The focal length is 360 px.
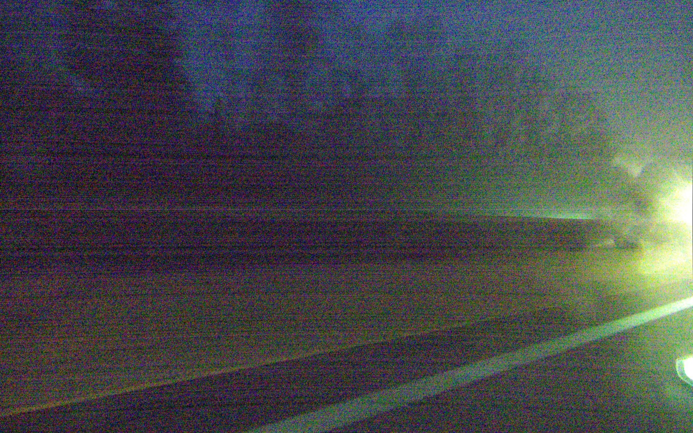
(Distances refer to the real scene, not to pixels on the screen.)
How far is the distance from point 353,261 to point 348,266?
0.14m

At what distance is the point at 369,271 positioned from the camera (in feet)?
15.3

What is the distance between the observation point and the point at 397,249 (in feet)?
18.4

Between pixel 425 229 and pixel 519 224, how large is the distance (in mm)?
3408

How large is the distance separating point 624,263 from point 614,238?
1.02 m

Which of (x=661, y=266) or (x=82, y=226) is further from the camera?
(x=661, y=266)

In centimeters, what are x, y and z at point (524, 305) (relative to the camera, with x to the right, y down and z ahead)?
(298, 142, 606)

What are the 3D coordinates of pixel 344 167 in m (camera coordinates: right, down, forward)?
(-1.09, -10.58, 76.27)

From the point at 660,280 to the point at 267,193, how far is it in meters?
30.5

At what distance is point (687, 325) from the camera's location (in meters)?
5.28

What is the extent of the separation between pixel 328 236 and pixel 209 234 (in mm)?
1748

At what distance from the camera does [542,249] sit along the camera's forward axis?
22.8 ft

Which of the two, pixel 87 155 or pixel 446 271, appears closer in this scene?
pixel 446 271

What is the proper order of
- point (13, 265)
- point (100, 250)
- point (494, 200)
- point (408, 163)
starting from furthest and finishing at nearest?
point (494, 200) > point (408, 163) > point (100, 250) > point (13, 265)

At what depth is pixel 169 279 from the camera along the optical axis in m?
3.39

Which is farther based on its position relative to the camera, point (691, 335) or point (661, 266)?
point (661, 266)

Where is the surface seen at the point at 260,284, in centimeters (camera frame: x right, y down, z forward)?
(-96, 68, 384)

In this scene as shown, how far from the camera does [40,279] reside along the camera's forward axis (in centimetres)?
290

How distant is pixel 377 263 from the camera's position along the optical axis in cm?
471

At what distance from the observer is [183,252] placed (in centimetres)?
415

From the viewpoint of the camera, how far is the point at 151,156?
30372mm

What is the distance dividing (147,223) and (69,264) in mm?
1100

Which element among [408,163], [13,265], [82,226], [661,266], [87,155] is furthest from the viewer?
[408,163]
